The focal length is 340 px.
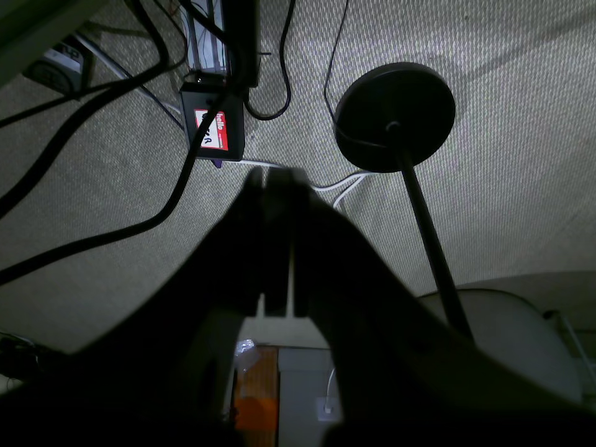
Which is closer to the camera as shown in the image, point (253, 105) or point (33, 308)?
point (253, 105)

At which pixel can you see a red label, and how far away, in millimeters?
(214, 128), 539 millimeters

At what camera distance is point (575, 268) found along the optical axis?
1.049 m

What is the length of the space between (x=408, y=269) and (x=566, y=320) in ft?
2.376

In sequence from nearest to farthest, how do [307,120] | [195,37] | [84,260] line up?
[195,37] → [307,120] → [84,260]

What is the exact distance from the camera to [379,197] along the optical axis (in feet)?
2.617

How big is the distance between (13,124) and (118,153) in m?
0.193

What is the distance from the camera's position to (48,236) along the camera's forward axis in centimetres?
88.0

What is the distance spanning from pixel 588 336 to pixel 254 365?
4.500 feet

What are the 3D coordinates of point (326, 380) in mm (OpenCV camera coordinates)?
(114, 646, 1401)

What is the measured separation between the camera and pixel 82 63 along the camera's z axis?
542 millimetres

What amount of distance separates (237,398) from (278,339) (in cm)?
28.2

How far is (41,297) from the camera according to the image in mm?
1128

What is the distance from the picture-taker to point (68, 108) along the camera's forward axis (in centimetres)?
61.1

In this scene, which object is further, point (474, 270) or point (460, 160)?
point (474, 270)

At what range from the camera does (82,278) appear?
1.041 meters

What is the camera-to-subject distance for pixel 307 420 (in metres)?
1.324

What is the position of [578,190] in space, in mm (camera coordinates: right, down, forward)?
(639, -76, 800)
